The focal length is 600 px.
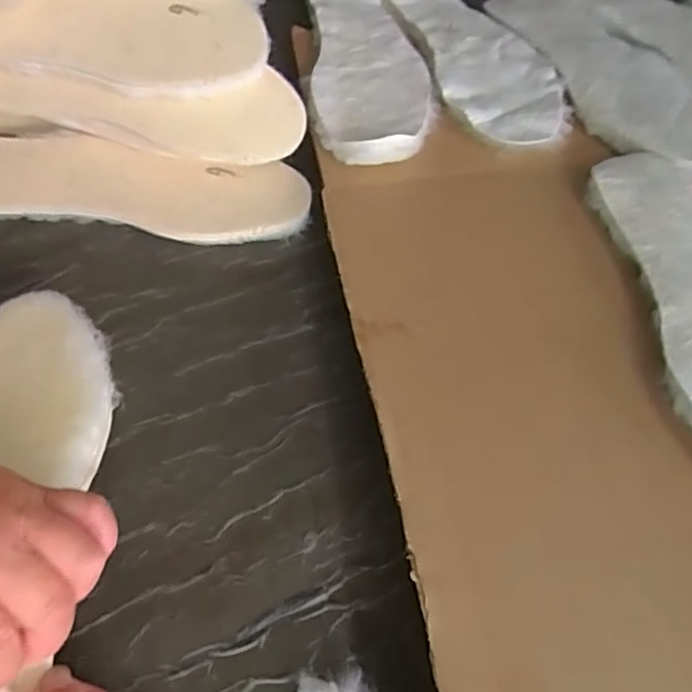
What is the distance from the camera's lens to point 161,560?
0.343 meters

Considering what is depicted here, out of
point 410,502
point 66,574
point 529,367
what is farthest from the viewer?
point 529,367

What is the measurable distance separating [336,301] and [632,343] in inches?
7.67

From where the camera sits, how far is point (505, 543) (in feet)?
1.016

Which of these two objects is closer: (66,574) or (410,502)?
(66,574)

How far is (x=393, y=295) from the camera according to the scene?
38.9cm

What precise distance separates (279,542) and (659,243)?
30.5 centimetres

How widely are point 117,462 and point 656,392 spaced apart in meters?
0.318

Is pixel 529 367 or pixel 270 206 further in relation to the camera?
pixel 270 206

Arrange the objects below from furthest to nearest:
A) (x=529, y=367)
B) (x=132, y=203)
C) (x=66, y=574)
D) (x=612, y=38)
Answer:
(x=612, y=38)
(x=132, y=203)
(x=529, y=367)
(x=66, y=574)

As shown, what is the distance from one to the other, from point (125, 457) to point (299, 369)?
4.84 inches

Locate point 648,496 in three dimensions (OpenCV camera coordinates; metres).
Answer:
(0.155, 0.077, 0.317)

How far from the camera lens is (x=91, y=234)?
44.9cm

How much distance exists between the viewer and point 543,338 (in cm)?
37.8

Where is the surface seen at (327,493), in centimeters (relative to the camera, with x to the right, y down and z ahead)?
(-1.1, 8.9, 37.0)

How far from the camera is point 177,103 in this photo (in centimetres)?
42.3

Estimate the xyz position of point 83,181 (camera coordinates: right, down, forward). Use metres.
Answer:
(-0.196, -0.123, 0.443)

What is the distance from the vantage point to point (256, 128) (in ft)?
1.448

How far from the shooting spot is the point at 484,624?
286 millimetres

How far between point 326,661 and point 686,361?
25.8cm

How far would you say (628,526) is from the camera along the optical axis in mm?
309

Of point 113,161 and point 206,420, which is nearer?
point 206,420

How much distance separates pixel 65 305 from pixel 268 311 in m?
0.133
